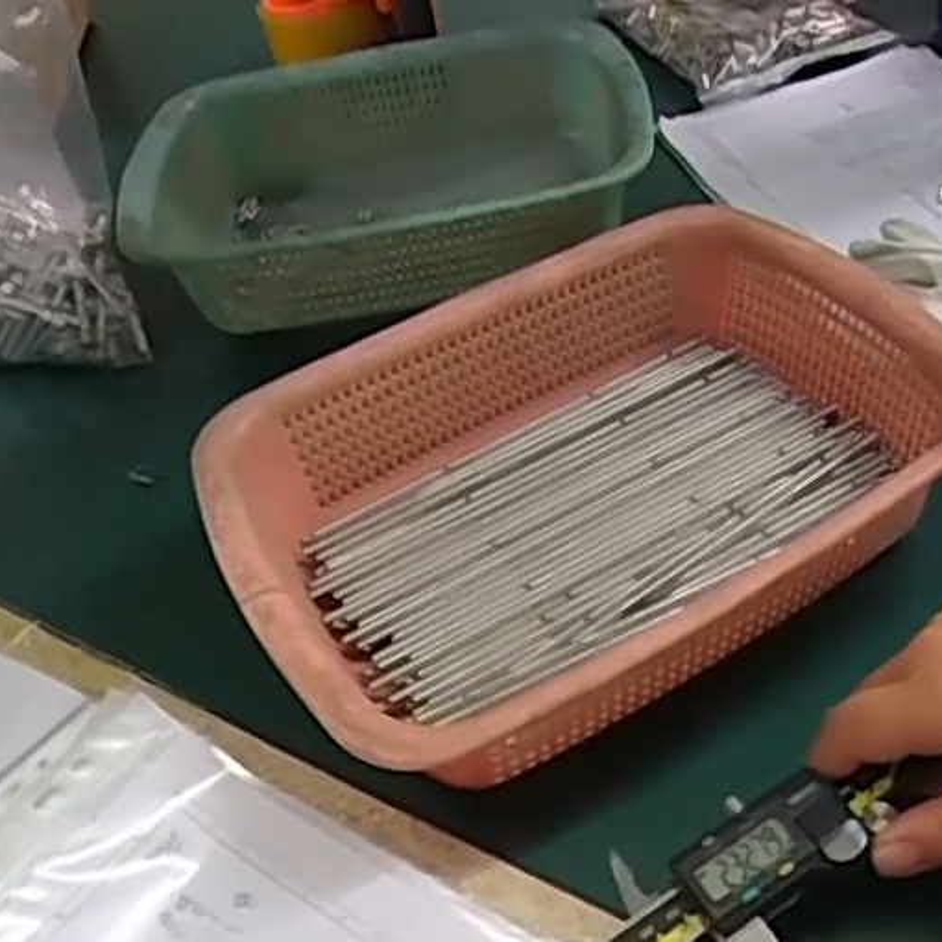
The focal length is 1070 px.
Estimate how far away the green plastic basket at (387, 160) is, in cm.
65.2
